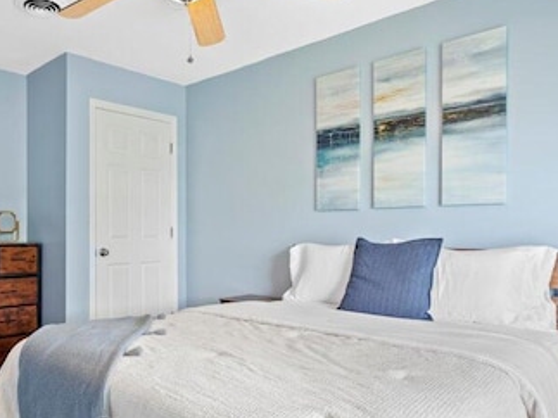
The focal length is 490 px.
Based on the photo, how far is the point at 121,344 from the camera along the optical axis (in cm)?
163

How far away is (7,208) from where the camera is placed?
3.90m

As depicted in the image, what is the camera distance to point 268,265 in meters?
3.99

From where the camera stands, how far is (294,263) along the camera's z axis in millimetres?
3493

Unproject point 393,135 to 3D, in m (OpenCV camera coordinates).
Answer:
(0.69, -0.46, 3.36)

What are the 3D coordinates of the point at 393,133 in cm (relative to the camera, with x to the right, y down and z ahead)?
(69, -47, 336)

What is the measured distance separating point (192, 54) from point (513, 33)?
2126 millimetres

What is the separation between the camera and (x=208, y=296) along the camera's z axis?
173 inches

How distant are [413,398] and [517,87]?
2215 mm

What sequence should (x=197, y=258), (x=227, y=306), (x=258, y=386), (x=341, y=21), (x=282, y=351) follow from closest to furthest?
1. (x=258, y=386)
2. (x=282, y=351)
3. (x=227, y=306)
4. (x=341, y=21)
5. (x=197, y=258)

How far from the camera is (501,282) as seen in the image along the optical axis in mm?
2669

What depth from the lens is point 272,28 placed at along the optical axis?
3.46 meters

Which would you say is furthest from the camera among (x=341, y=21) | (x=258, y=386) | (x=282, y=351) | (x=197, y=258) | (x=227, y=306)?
(x=197, y=258)

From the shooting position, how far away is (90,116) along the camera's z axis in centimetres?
379

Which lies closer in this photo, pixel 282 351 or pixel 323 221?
pixel 282 351

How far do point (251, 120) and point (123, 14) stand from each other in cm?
139

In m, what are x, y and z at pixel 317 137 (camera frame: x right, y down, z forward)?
(0.24, -0.52, 3.72)

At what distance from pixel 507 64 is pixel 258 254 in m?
2.09

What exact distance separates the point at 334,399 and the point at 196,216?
3.41m

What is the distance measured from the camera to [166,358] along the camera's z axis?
5.23 feet

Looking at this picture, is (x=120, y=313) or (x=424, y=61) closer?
(x=424, y=61)

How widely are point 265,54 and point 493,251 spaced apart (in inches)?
86.6
